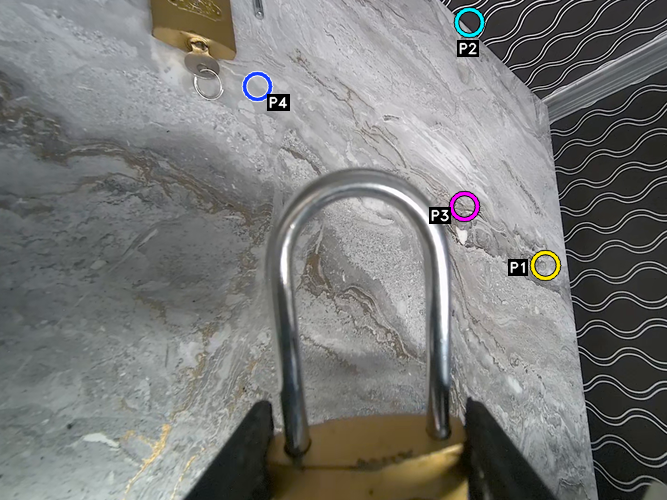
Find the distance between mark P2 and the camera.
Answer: 47.3 cm
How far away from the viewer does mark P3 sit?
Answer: 36.2 cm
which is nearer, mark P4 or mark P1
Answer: mark P4
